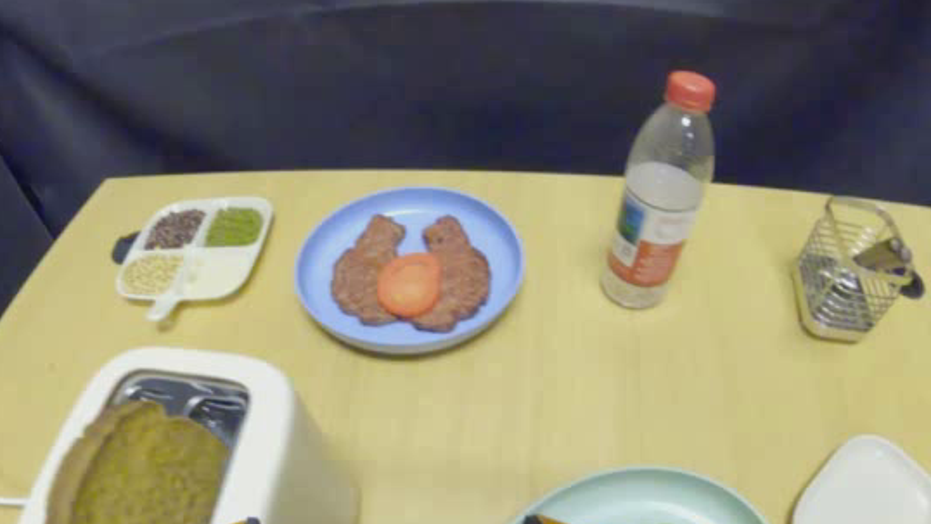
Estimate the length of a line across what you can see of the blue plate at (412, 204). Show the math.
Real size ~ 20.1 cm
Edges: (296, 271), (521, 271)
Apparent size = 521 - 296 = 225 px
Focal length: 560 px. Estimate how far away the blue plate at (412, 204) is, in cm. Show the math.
Depth = focal length * real size / apparent size = 560 * 20.1 / 225 = 50.0 cm
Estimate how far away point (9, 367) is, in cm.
48.5
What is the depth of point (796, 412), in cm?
35.6
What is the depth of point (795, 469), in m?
0.32
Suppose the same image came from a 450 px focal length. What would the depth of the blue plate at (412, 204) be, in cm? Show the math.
Depth = focal length * real size / apparent size = 450 * 20.1 / 225 = 40.2 cm
